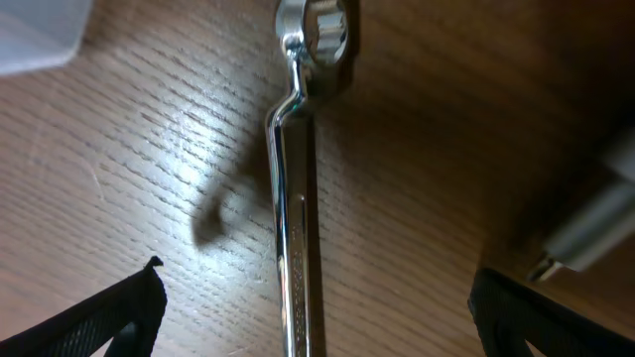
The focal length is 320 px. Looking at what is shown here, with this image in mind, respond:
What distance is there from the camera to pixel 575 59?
0.247ft

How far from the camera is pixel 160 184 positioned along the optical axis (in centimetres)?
10.1

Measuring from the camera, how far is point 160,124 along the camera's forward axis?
0.094 meters

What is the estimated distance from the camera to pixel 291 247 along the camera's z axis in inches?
3.96

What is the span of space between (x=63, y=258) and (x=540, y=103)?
0.528ft

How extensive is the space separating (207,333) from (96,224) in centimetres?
5.7

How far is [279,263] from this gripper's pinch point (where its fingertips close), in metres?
0.016

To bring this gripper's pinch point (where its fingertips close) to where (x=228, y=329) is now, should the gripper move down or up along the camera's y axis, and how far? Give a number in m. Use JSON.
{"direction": "down", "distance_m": 0.023}

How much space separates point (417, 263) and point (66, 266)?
0.126m

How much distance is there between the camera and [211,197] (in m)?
0.101

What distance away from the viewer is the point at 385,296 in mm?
107

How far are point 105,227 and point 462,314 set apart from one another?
0.125 metres

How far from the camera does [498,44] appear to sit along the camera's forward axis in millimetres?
76

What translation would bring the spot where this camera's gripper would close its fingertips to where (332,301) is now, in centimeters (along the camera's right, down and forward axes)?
(0.6, 0.8, 1.6)

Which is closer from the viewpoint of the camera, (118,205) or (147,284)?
(147,284)

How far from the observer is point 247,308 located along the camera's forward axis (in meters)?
0.117

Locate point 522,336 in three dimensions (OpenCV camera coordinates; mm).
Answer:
(47, 36, 73)

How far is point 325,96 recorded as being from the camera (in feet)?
0.279

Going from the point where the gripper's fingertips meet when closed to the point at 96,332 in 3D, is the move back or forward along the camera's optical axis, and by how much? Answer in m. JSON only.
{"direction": "back", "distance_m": 0.028}

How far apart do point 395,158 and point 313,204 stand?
2.8 cm

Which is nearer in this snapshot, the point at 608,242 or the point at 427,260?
the point at 608,242

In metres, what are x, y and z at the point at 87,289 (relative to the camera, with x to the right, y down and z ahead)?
(-0.087, 0.043, 0.122)

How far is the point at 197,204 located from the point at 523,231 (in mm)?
99

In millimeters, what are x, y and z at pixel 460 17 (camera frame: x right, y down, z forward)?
(34, -37, 75)

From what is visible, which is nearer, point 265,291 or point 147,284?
point 147,284
